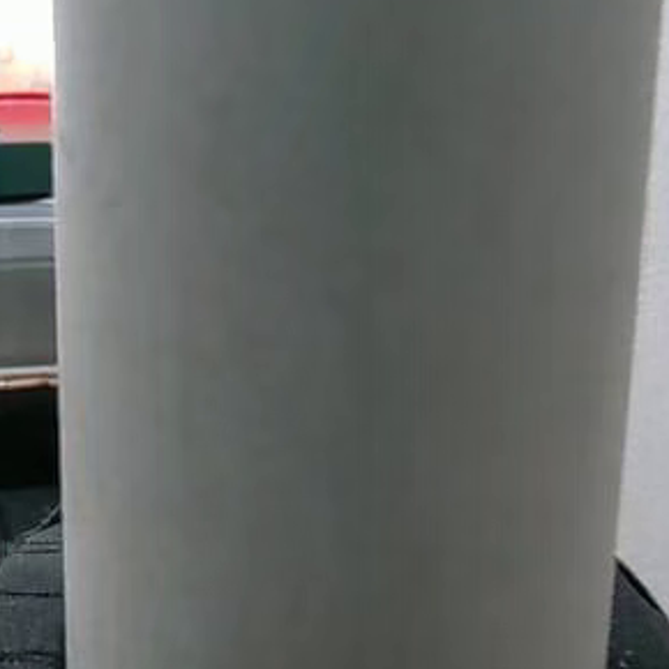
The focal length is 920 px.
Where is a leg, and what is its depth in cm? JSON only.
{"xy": [358, 407], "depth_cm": 5.6}
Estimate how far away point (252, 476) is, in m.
0.056
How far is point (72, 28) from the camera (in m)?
0.060
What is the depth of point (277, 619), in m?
0.055
